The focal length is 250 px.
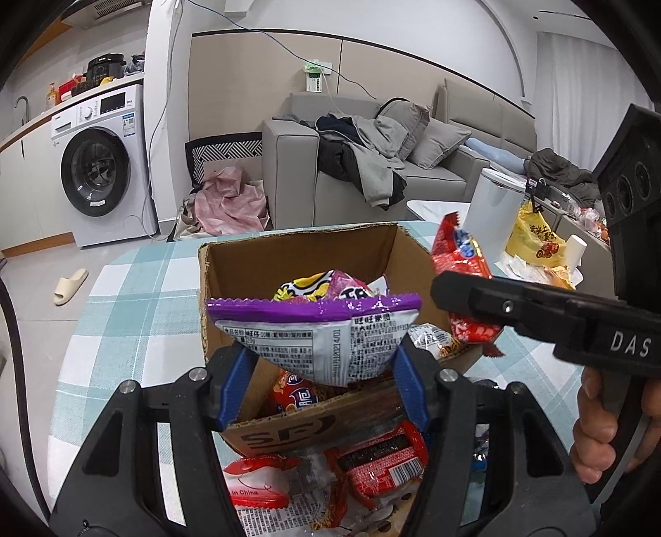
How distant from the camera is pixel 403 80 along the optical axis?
2084 millimetres

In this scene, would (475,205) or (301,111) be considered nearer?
(475,205)

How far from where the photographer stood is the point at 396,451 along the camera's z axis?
16.8 cm

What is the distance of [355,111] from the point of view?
2.028 meters

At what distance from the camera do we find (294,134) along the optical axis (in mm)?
1222

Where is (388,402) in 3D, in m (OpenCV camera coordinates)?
(0.046, 0.102, 0.157)

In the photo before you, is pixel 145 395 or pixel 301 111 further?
pixel 301 111

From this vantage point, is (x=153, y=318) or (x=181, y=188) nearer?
(x=153, y=318)

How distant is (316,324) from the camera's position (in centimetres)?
9.0

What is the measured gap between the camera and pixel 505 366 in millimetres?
275

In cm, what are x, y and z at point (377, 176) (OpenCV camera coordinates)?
(32.8, -50.6, 146.8)

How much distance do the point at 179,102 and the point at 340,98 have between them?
4.447 ft

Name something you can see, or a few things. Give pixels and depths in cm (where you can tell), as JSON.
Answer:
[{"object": "checked tablecloth", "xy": [136, 298], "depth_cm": 32.3}, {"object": "open cardboard box", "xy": [298, 252], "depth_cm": 27.9}, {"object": "sofa", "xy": [430, 181], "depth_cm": 162.8}, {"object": "white bin", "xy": [496, 203], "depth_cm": 62.0}, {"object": "red Oreo packet", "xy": [463, 256]}, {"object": "purple-edged white snack packet", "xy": [318, 335], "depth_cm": 9.1}]

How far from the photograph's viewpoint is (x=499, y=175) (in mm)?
636

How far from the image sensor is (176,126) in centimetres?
136.9

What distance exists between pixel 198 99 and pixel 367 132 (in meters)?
1.493

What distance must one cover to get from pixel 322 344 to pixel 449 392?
5.0cm

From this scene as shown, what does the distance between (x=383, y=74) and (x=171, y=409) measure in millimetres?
2821
